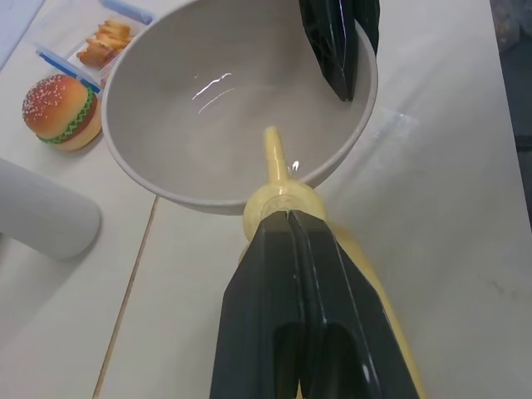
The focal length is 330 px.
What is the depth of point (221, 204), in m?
0.13
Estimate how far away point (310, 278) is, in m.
0.06
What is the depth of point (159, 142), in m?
0.17
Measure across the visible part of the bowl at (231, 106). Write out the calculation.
Actual span ≈ 12.3 cm
Edges: (103, 106), (372, 106)
Span in the image = 372 − 103 = 269 px
